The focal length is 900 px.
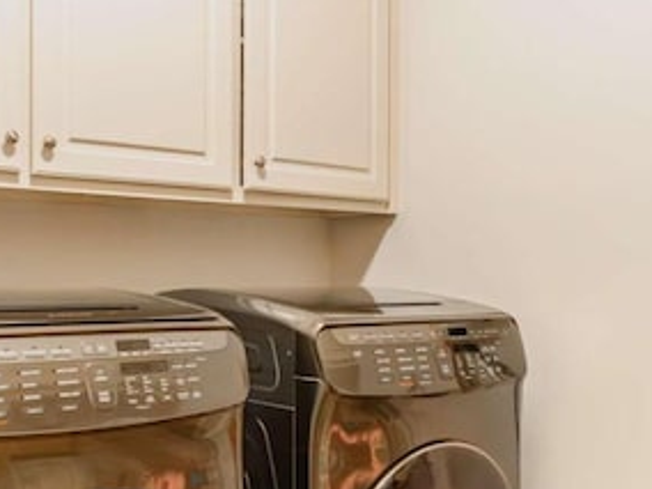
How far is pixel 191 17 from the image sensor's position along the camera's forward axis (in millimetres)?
2215

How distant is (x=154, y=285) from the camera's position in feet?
8.29

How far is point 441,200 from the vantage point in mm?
2572

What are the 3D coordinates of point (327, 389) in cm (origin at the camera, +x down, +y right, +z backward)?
(28, 0, -172)

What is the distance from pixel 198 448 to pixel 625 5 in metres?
1.46

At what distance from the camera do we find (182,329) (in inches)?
61.8

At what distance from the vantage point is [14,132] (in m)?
1.92

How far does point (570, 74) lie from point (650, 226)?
440 millimetres

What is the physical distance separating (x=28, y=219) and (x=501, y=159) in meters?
1.25

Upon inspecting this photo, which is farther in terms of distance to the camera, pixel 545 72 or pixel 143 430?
pixel 545 72

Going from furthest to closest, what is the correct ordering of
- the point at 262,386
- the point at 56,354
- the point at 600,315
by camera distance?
the point at 600,315
the point at 262,386
the point at 56,354

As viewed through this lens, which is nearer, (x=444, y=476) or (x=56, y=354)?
(x=56, y=354)

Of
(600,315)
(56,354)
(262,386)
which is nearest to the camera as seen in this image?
(56,354)

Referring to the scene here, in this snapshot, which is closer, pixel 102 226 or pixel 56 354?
pixel 56 354

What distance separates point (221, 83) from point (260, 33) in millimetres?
186

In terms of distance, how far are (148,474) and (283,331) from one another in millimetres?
455

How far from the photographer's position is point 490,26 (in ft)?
8.09

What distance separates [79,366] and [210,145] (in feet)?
3.15

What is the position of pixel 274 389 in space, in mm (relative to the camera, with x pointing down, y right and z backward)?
(294, -106, -1811)

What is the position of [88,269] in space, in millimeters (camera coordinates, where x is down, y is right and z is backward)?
(69, -641, -2406)

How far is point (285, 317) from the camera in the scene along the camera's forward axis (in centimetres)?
181

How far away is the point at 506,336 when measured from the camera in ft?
6.97

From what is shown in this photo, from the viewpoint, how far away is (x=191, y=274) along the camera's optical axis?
8.54ft
